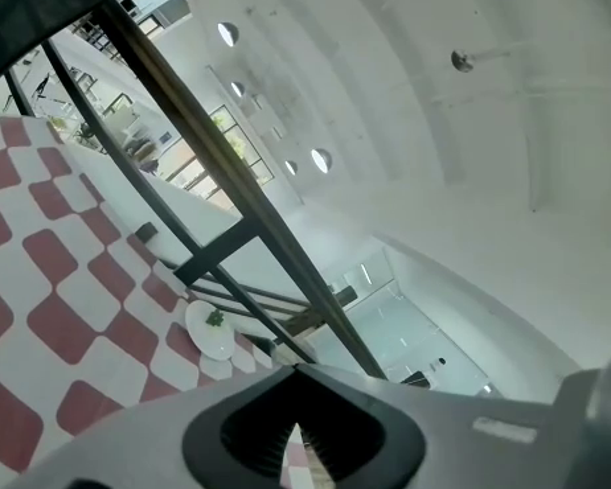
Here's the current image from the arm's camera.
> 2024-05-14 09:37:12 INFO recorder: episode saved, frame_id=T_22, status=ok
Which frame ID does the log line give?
T_22
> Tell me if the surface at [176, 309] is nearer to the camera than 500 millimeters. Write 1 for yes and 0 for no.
1
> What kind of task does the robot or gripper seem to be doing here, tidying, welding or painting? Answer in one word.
Tidying
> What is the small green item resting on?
A white plate
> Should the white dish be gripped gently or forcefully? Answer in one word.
Gently
